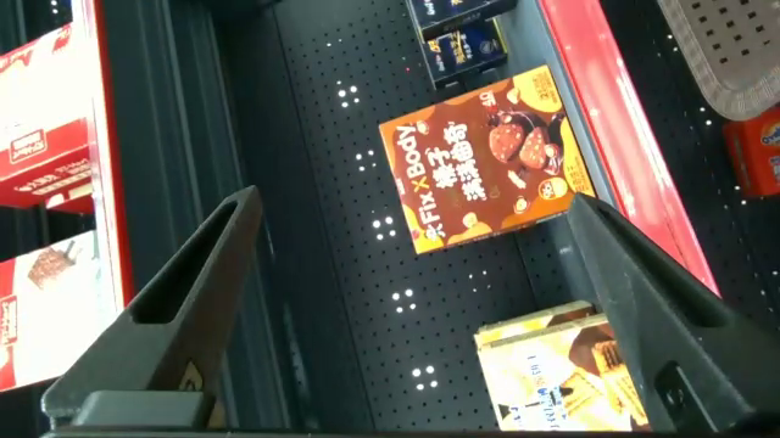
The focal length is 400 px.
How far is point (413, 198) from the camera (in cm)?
38.5
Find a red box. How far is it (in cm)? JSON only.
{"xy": [44, 110], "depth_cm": 48.6}
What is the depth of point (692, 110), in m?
0.541
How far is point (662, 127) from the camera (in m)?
0.548
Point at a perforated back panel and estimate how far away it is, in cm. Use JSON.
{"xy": [341, 243], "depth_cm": 62.8}
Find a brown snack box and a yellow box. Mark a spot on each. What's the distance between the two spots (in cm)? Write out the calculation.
Brown snack box: at (489, 158), depth ≈ 37.3 cm
Yellow box: at (561, 377), depth ≈ 35.3 cm
Difference across the image ≈ 20.8 cm
Depth difference = 37.3 - 35.3 = 2.0 cm
Distance = √(difference across the image² + depth difference²) = √(20.8² + 2.0²) = 20.9 cm
